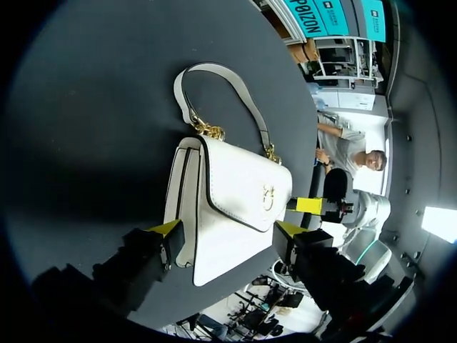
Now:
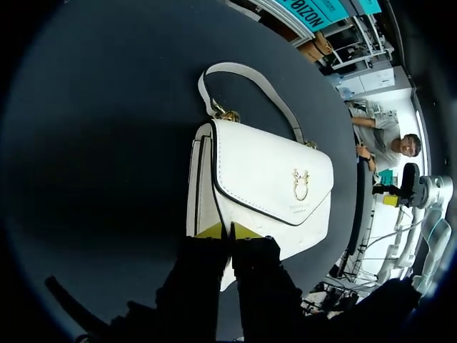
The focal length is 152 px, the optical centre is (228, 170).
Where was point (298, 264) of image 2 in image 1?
hidden
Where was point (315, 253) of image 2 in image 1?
hidden
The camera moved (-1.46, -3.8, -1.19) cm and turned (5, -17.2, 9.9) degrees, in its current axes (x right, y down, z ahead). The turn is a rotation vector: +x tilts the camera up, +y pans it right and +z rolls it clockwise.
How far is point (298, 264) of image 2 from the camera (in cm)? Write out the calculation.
Same point in image 1: hidden, so can't triangulate
Depth ≈ 23.9 cm
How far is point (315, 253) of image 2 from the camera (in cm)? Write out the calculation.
Same point in image 1: hidden, so can't triangulate
Depth ≈ 27.9 cm
